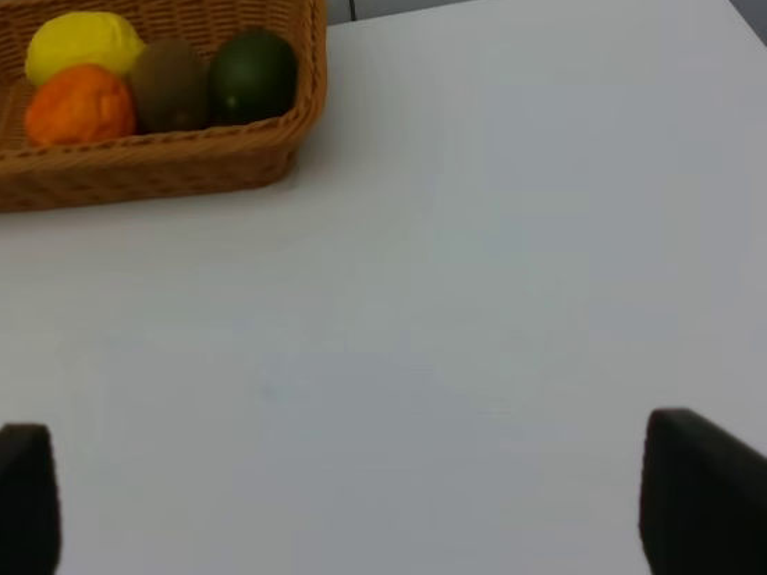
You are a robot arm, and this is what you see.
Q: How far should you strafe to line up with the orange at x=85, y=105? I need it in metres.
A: About 0.145 m to the left.
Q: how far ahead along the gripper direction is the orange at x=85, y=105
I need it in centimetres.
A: The orange at x=85, y=105 is 40.7 cm ahead.
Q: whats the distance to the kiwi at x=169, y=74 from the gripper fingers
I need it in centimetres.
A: Estimated at 43.8 cm.
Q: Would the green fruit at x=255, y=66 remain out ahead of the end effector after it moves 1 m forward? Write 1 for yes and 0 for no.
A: 0
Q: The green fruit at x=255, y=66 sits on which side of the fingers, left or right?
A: Left, no doubt.
